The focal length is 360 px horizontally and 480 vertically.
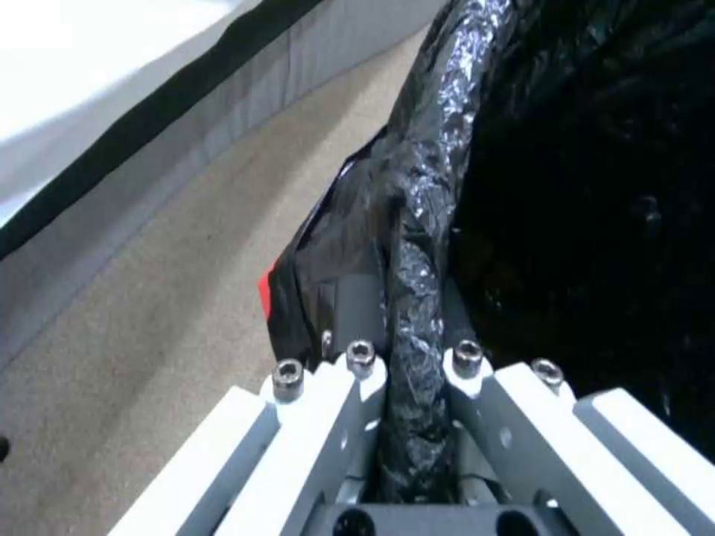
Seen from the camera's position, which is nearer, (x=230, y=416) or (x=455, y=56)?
(x=230, y=416)

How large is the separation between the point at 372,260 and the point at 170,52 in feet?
0.909

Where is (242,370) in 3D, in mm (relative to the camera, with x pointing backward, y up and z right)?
(-502, -107, -159)

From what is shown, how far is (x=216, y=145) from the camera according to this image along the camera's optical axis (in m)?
0.645

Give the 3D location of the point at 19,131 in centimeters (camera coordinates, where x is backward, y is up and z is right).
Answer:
(-21.5, 6.1, -20.2)

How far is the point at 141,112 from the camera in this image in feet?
1.152

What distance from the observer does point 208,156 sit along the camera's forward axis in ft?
2.096

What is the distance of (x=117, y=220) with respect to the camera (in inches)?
20.43

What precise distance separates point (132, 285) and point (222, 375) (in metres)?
0.171

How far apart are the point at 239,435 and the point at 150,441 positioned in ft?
1.492

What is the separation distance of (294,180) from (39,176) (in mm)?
453

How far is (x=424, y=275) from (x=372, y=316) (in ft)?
0.055

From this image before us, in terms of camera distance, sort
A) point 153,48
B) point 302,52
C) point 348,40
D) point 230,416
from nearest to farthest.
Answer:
point 230,416 < point 153,48 < point 302,52 < point 348,40

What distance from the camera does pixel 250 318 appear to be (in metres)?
0.541

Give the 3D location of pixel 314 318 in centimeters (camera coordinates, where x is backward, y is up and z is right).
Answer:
(-14.0, -1.5, -1.6)

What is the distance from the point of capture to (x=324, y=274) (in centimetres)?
13.7

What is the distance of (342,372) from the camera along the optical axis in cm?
8.7

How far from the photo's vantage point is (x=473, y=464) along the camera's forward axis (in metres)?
0.091

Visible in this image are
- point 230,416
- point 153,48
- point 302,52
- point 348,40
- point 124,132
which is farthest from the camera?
point 348,40

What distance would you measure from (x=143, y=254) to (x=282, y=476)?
1.890 ft

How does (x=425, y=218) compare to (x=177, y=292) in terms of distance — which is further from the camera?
(x=177, y=292)

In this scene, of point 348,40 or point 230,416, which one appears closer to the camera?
point 230,416

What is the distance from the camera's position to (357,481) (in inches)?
3.61
